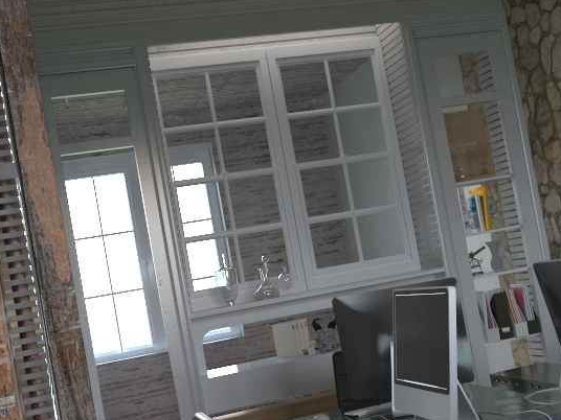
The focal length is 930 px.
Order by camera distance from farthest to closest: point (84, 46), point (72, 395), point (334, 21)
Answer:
point (334, 21) → point (84, 46) → point (72, 395)

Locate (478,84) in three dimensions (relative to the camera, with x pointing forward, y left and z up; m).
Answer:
(6.01, -1.30, 0.83)

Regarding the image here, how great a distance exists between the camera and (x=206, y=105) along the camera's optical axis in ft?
17.8

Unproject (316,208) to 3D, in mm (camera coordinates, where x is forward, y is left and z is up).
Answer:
(5527, -217, 9)

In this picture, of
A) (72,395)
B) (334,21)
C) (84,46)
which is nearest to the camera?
(72,395)

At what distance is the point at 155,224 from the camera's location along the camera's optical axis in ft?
16.2

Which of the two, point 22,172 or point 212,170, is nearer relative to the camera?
point 22,172

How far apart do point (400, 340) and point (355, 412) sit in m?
0.61

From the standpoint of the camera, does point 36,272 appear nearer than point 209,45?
Yes

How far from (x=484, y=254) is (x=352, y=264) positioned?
129 cm

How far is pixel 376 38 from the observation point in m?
5.70

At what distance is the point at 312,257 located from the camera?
5.46 m

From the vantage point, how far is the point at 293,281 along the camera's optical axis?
17.4 feet

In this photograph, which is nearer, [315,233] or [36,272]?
[36,272]

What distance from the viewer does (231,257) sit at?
5.38 metres

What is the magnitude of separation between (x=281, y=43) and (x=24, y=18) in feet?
12.0

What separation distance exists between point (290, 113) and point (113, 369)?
3.89m

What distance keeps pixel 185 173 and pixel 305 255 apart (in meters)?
0.84

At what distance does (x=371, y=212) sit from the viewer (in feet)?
18.3

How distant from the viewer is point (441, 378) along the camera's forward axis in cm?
281

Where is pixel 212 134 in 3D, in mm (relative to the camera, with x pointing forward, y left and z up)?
(5425, 388, 439)

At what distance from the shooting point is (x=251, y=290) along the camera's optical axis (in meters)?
5.35

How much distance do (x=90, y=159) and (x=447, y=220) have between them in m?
4.39
